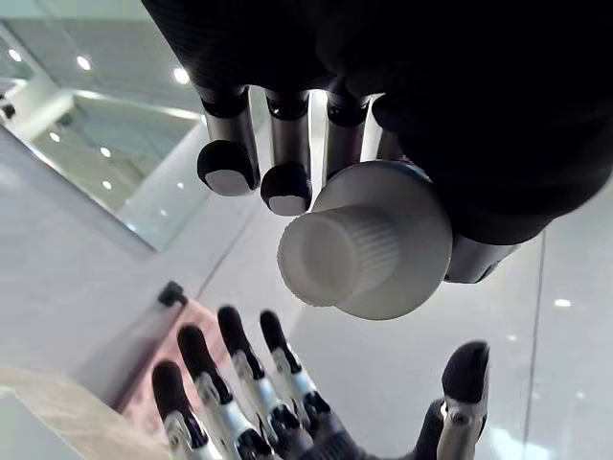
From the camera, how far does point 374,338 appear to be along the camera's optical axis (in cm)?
103.3

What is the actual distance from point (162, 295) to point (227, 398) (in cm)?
63.9

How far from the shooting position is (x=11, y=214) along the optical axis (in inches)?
16.86

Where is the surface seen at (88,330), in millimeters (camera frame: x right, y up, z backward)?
(-439, -177, -563)

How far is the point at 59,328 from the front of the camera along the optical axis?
51.4cm

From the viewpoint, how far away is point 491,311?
1.008 meters

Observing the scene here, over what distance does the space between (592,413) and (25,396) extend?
1.282 m

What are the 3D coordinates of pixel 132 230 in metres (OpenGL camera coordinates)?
(-0.383, 0.017, -0.611)

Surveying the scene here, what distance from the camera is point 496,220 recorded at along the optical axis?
0.076m

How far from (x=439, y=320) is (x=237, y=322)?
993 mm

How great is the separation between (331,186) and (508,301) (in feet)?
3.784

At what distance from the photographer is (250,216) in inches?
37.73

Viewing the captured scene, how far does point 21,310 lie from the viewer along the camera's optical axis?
45.1cm

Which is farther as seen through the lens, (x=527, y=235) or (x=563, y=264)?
(x=563, y=264)

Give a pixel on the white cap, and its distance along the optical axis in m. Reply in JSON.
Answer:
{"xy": [350, 253], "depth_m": 0.073}

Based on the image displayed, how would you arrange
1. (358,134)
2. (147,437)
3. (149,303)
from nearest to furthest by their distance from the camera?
(358,134) → (147,437) → (149,303)

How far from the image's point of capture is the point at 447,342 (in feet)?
3.236

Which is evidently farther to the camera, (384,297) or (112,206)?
(112,206)
